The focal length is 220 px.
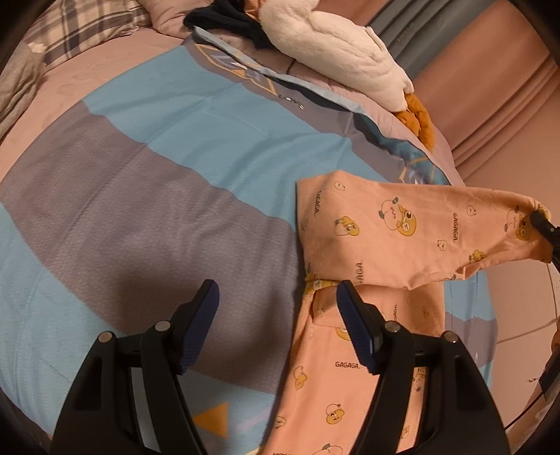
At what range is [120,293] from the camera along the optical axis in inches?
5.00

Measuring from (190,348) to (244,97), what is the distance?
0.384 metres

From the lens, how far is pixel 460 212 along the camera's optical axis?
0.173m

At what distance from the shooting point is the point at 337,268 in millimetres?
184

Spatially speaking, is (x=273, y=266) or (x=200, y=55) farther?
(x=200, y=55)

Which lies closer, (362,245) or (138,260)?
(138,260)

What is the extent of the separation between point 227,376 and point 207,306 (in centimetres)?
8.9

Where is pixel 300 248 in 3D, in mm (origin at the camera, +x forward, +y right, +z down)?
(229, 21, 21)

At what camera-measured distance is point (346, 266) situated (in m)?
0.179

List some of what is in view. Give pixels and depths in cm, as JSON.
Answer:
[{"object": "small orange garment", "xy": [395, 227], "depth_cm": 19.8}]

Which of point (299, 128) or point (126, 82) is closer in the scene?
point (126, 82)

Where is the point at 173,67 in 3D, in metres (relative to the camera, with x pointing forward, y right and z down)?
(0.266, -0.192, -0.290)

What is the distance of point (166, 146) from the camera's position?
0.682 ft

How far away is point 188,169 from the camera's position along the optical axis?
0.685 ft

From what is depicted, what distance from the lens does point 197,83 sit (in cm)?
28.9

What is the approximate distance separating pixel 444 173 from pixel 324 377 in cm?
65.5

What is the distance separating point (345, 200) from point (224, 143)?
0.164 meters

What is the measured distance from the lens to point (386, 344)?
6.7 cm
